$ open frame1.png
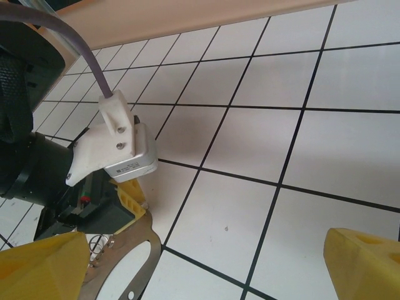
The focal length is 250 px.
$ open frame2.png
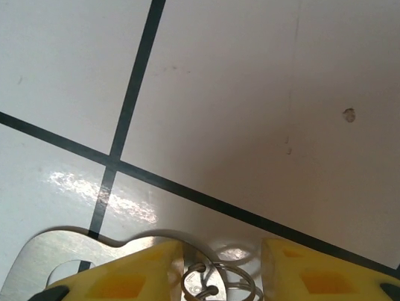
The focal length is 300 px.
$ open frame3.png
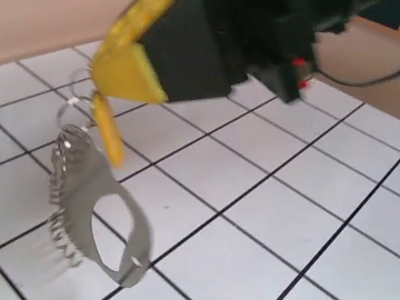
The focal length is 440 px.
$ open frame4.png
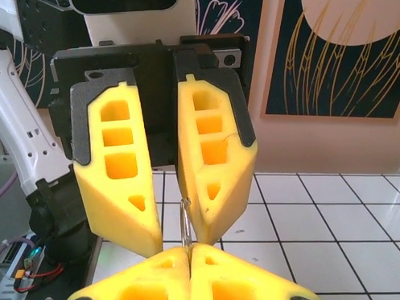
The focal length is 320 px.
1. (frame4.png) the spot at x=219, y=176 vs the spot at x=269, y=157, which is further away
the spot at x=269, y=157
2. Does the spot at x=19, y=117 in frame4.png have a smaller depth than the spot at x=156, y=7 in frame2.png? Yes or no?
no
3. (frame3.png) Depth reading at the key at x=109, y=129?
9.3 inches
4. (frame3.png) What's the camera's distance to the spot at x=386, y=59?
29.4 inches
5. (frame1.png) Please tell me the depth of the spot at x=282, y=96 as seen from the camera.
12.2 inches
